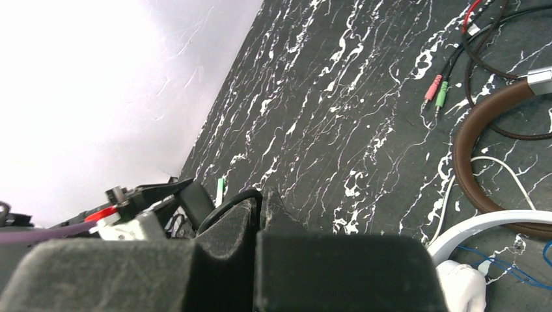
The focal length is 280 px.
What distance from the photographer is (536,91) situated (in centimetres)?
26.6

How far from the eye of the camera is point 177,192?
0.39m

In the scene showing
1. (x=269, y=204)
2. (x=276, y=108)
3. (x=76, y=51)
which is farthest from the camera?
(x=76, y=51)

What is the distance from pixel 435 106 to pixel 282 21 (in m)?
0.47

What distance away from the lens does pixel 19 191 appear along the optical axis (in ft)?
2.37

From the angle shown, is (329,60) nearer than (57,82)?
Yes

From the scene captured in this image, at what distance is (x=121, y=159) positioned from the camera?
2.694ft

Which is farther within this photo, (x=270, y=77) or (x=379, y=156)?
(x=270, y=77)

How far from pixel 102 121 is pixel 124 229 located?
62.0 centimetres

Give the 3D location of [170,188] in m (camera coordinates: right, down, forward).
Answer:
(-0.143, 0.040, 0.380)

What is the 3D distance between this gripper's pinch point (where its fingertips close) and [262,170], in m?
0.44

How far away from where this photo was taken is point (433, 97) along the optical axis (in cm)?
36.4

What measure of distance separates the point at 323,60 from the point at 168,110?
1.638ft

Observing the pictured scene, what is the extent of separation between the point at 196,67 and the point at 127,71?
182 millimetres

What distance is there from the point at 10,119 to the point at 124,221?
0.64m

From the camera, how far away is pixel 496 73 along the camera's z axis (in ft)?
1.01

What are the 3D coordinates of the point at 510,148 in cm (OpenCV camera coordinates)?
(24.4, -1.1, 29.1)

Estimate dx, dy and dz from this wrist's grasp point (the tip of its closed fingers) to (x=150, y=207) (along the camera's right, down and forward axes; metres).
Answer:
(-0.143, 0.041, 0.188)

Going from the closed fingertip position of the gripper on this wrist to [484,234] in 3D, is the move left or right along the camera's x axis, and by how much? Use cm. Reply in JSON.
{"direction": "right", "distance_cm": 22.2}

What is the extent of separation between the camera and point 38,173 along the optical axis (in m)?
0.73

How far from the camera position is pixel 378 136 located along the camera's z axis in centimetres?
41.0

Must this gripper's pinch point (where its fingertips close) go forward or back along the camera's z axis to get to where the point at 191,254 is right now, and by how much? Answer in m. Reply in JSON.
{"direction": "back", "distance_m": 0.112}

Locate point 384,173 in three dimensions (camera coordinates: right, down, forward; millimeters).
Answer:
(148, 21, 388)

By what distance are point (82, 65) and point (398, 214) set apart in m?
0.76

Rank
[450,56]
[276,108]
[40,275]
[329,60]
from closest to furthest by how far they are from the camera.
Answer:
[40,275], [450,56], [329,60], [276,108]

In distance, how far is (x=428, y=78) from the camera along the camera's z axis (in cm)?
37.7

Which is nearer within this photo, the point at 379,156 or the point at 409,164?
the point at 409,164
